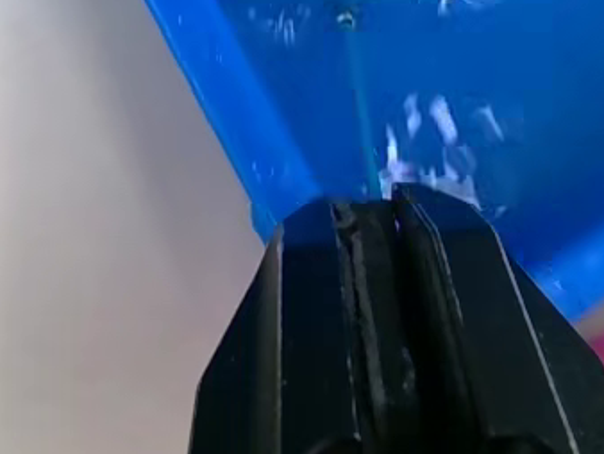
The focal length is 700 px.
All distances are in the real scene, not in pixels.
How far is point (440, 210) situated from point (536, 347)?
2.0cm

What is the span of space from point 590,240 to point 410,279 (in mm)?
55

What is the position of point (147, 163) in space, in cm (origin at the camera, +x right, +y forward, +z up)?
(-3.9, 17.7, 1.6)

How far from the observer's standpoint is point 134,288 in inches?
6.89

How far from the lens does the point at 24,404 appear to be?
170mm

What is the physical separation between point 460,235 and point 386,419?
0.066 ft

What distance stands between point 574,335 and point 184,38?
0.227ft

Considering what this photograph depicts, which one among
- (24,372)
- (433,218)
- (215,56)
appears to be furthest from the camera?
(24,372)

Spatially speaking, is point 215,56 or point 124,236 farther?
point 124,236

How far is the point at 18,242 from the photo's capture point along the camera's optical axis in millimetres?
174

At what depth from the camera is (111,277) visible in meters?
0.175

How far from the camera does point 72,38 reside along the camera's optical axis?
0.178 metres

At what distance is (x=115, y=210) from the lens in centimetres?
17.6

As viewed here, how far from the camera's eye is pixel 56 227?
0.575 ft

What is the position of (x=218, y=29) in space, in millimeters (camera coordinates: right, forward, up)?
(-12, 102, 29)

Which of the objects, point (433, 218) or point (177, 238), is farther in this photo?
point (177, 238)

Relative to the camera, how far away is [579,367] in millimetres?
61

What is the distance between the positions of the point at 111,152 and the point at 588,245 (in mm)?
116

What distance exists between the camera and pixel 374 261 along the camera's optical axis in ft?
0.241

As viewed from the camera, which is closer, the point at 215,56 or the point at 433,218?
the point at 433,218

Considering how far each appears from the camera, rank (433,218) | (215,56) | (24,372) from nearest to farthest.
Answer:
(433,218) → (215,56) → (24,372)

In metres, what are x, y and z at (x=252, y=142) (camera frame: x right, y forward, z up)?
(-0.007, 0.101, 0.012)

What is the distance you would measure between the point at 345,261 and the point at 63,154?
0.125m
